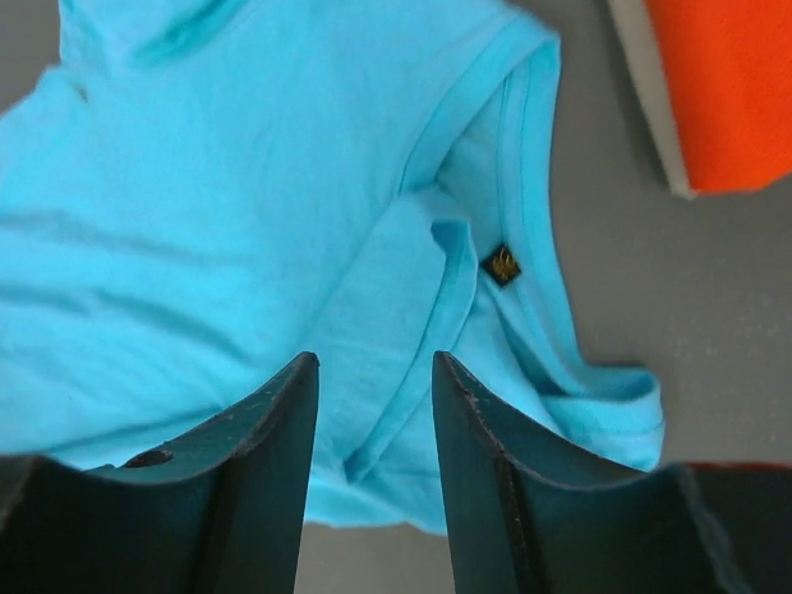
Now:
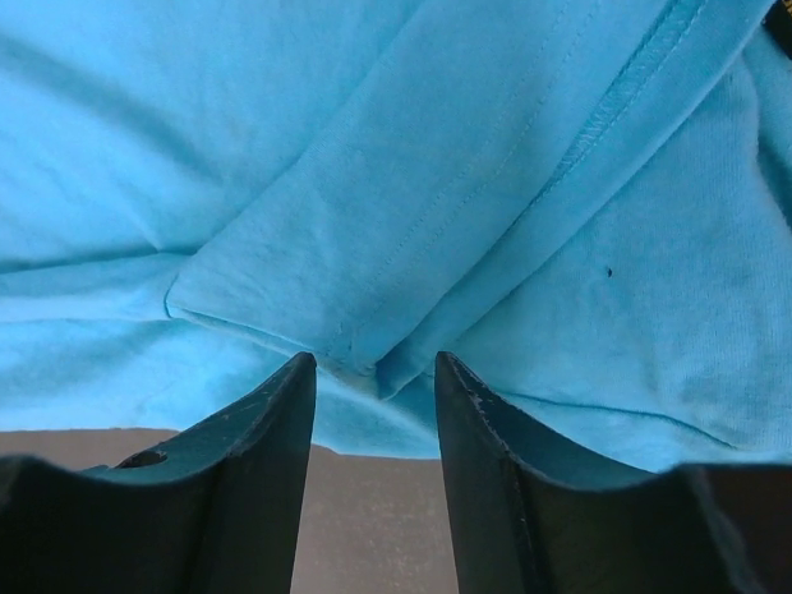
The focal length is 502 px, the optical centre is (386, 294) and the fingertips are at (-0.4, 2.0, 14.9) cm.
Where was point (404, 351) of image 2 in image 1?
[362, 453]
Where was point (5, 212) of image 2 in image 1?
[134, 396]
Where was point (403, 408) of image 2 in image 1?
[365, 490]
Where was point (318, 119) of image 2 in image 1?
[303, 330]
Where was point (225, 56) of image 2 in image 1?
[257, 303]
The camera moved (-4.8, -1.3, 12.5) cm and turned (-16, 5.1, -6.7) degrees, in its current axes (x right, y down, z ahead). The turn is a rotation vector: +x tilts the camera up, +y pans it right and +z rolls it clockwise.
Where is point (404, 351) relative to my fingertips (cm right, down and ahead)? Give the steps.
Match in image 1: (362, 453)
Lens distortion: small
Without the rotation = (362, 453) rotated by (16, -5.1, 6.7) degrees = (309, 303)
Shift in x = 309 - 404 = -95 px
Pixels from centre = 309 - 386 = -77 px
Depth = (focal length × move right - pixels from centre × move ahead) / shift = (502 × (-4.8) - (-77) × 12.5) / (-95) = (-2409.6 - (-962.5)) / (-95) = -1447.1 / (-95) = 15.2 cm
Right of the camera = (x - centre x) × depth / focal length = (404 - 386) × 15.2 / 502 = 0.5 cm
Down from the camera = (y - centre y) × depth / focal length = (351 - 294) × 15.2 / 502 = 1.7 cm
Offset = (right, down, depth) - fingertips = (0.5, 1.7, 15.2) - (-0.4, 2.0, 14.9) = (0.9, -0.3, 0.3) cm
Would the fingertips close on that exact spot? yes
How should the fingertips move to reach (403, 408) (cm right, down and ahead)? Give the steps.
Match in image 1: (365, 490)
Lens distortion: small
Without the rotation = (365, 490) rotated by (16, -5.1, 6.7) degrees = (309, 336)
Shift in x = 309 - 403 = -94 px
Pixels from centre = 309 - 386 = -77 px
Depth = (focal length × move right - pixels from centre × move ahead) / shift = (502 × (-4.8) - (-77) × 12.5) / (-94) = (-2409.6 - (-962.5)) / (-94) = -1447.1 / (-94) = 15.4 cm
Right of the camera = (x - centre x) × depth / focal length = (403 - 386) × 15.4 / 502 = 0.5 cm
Down from the camera = (y - centre y) × depth / focal length = (408 - 294) × 15.4 / 502 = 3.5 cm
Offset = (right, down, depth) - fingertips = (0.5, 3.5, 15.4) - (-0.4, 2.0, 14.9) = (0.9, 1.5, 0.5) cm
Would the fingertips close on that exact spot? maybe
